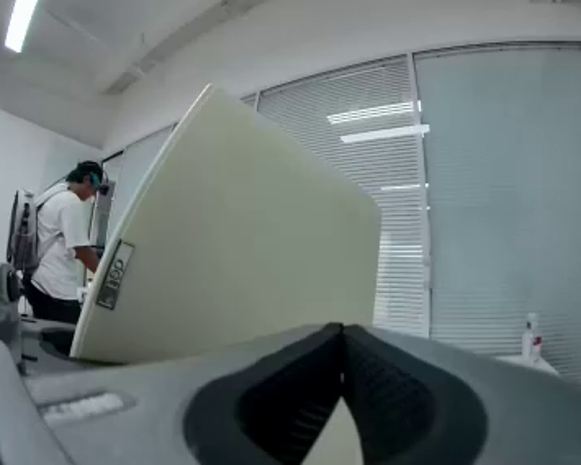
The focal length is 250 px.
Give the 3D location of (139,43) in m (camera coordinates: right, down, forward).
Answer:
(-1.882, -2.129, 2.276)

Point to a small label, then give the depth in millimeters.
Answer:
(112,277), 128 millimeters

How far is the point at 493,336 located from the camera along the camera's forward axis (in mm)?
817

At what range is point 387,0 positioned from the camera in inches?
48.74

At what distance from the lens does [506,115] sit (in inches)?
33.23

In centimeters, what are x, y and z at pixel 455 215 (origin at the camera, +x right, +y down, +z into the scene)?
(74.4, -6.5, 96.2)

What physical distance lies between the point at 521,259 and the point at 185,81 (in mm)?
3152

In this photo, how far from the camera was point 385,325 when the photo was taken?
1.079m

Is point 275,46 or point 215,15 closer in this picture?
point 275,46

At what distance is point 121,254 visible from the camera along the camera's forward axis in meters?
0.133

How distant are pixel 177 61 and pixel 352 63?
2.418m

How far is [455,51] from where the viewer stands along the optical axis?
3.244ft

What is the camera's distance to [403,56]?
115.3 centimetres

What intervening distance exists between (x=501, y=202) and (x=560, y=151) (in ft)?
1.366

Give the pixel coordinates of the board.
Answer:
(225,233)

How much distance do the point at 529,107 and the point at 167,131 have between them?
2.904 m

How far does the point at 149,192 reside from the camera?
147mm

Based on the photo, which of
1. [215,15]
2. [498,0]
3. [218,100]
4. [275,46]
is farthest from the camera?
[215,15]

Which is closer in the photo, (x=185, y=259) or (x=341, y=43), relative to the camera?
(x=185, y=259)
